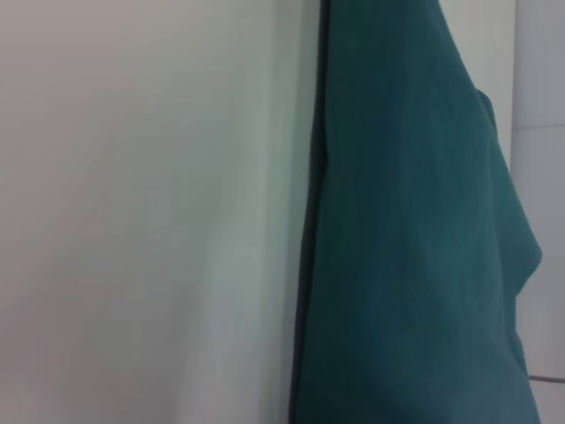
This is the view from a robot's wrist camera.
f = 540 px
| the surface at (523,124) depth estimate | 32.6 inches. |
| the surface at (494,74) depth estimate | 26.0 inches. |
| the surface at (539,329) depth estimate | 28.0 inches. |
| the surface at (559,230) depth estimate | 29.4 inches. |
| the surface at (530,371) depth estimate | 27.6 inches. |
